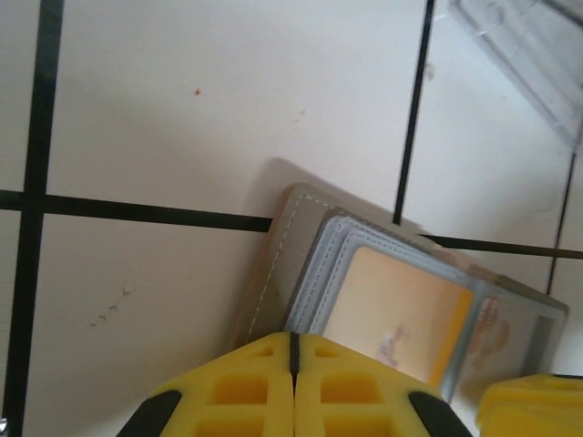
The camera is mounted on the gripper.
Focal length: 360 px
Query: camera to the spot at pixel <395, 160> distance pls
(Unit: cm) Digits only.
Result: 11.6
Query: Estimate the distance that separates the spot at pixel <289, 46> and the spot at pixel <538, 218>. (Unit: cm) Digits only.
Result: 13.3
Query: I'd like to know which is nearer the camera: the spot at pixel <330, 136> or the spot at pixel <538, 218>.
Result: spot at pixel <330, 136>
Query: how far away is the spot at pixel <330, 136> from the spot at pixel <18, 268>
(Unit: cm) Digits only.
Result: 8.2
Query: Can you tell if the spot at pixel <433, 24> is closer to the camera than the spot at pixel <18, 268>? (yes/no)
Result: no
